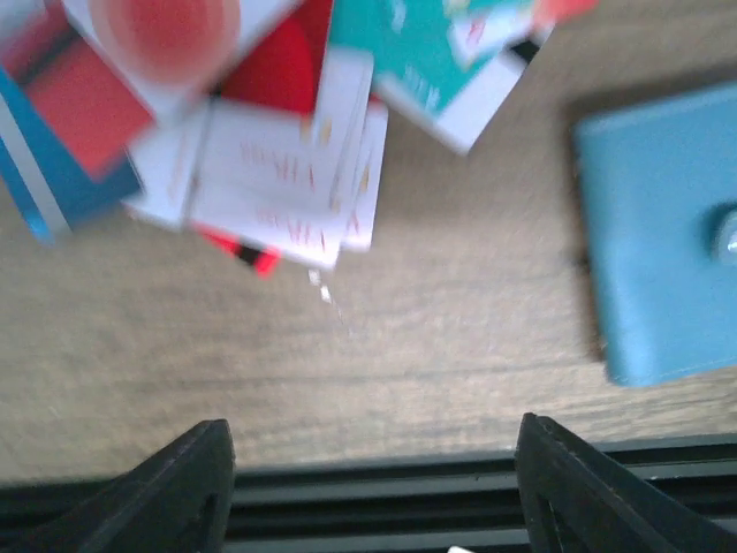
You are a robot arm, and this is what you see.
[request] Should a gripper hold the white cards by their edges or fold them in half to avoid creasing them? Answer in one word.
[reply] Edges
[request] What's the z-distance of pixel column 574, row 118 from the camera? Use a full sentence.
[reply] The distance from the camera to pixel column 574, row 118 comes out to 17.4 cm.
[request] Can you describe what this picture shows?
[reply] A dark two-fingered gripper faces a wood-look surface with a blurry pile of white, red, blue and green cards and a blue case with a round metallic fastener on the right.
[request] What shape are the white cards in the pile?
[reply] The white cards are flat rectangles.
